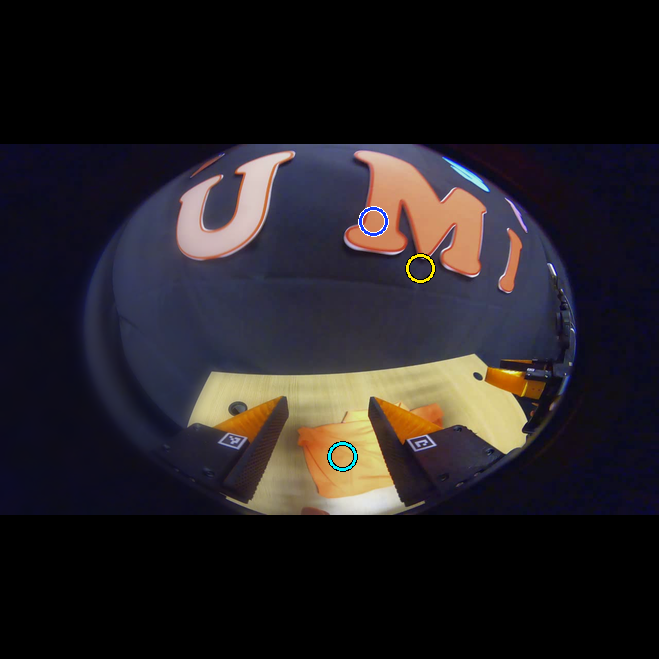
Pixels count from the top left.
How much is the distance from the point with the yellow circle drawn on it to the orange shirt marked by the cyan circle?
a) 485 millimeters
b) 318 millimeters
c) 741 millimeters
a
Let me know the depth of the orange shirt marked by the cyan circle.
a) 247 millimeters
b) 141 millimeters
a
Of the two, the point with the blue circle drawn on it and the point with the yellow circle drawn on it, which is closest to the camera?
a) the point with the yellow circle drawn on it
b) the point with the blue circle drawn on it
b
